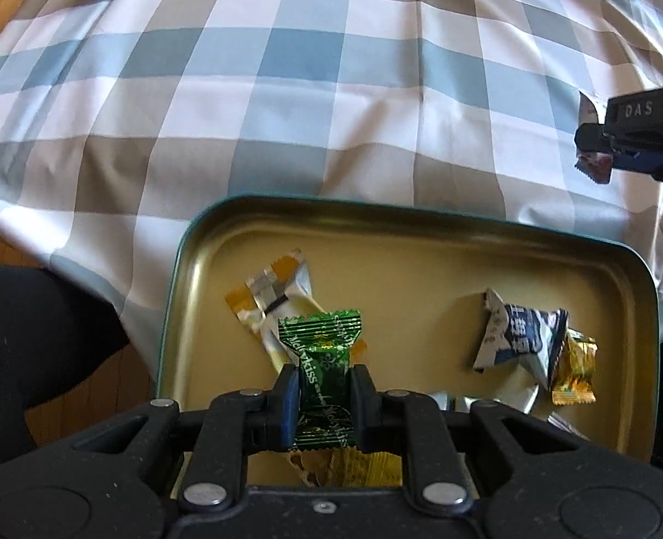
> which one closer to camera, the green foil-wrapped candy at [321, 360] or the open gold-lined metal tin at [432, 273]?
The green foil-wrapped candy.
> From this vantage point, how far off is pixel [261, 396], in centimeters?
10.5cm.
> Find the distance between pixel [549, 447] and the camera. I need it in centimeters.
7.4cm.
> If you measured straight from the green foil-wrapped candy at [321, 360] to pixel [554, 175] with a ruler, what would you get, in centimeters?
24.9cm.
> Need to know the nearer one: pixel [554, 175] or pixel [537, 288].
Pixel [537, 288].
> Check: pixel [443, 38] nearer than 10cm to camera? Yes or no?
No.
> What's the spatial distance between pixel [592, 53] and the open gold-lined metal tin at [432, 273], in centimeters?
34.6cm.
